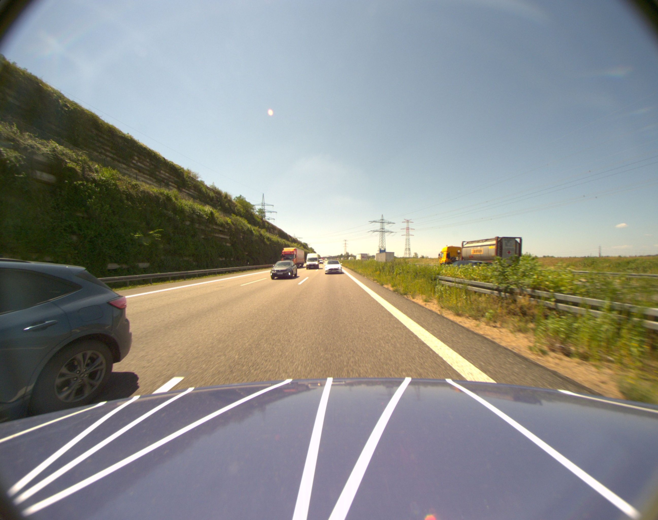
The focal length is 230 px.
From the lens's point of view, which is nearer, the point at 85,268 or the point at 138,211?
the point at 85,268

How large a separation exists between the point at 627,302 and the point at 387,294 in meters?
7.31

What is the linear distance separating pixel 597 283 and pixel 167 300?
1366 centimetres

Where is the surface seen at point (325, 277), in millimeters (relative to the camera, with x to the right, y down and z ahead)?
(-425, 1350, 21090)

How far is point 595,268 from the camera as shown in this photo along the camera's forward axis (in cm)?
2273

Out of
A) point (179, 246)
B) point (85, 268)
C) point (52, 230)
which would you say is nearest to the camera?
point (52, 230)

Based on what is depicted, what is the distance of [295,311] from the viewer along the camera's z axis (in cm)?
757

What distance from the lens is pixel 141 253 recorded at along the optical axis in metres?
19.8

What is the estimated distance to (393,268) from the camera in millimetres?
15512

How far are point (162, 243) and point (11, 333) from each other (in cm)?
2488

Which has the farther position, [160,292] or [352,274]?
[352,274]

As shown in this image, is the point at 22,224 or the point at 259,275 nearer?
the point at 22,224

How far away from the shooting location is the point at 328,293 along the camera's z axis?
37.6 ft

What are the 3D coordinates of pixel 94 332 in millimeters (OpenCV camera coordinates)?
(-2652, 788, 2597)

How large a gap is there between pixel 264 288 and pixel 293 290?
2151mm

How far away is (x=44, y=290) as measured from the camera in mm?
2282

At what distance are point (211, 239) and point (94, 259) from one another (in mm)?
17025

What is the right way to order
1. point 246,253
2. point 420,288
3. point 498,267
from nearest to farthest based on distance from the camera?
point 498,267 < point 420,288 < point 246,253

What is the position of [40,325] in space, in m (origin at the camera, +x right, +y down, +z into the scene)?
(-2.78, 0.60, 2.22)

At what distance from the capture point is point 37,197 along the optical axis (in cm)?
1347

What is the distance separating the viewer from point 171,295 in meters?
12.0

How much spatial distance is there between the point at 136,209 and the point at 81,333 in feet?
77.3

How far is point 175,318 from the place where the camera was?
702cm
